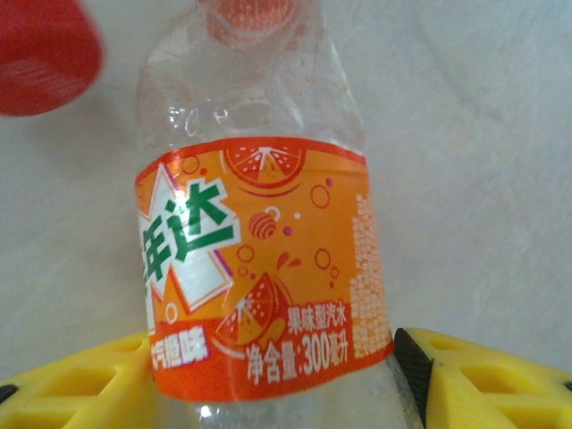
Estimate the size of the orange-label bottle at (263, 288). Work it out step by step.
Physical size ≈ 4.6 cm
Endpoints: (242, 138), (278, 395)
Size in the image = √((278 − 242)² + (395 − 138)²) = 260 px
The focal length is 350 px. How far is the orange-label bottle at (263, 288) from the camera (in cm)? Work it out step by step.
Depth = focal length × physical size / size in the image = 350 × 4.6 / 260 = 6.2 cm
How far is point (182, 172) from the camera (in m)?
0.07
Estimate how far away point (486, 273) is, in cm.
14.3
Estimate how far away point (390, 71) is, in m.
0.14
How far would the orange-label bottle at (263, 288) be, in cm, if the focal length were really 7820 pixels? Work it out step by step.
Depth = focal length × physical size / size in the image = 7820 × 4.6 / 260 = 138.4 cm
